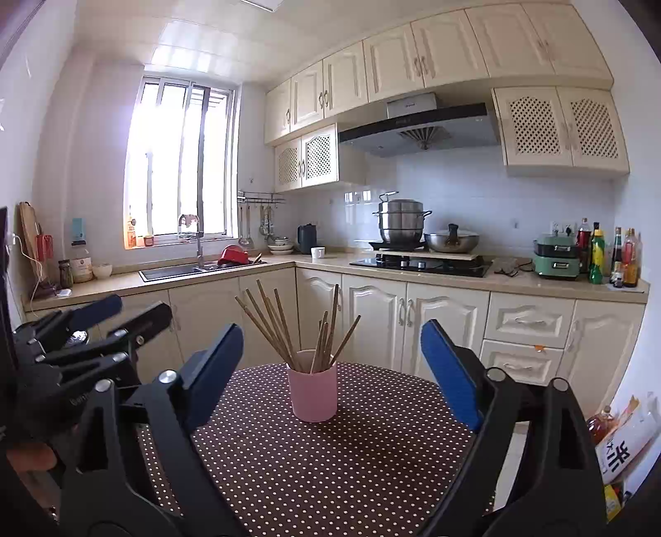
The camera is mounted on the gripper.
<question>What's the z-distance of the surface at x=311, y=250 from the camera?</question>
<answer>The surface at x=311, y=250 sits about 1877 millimetres away.</answer>
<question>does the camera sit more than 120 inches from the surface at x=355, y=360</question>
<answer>No</answer>
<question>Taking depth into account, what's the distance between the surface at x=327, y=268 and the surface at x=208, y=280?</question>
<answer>Looks like 657 millimetres.</answer>
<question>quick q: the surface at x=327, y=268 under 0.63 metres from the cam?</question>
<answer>No</answer>
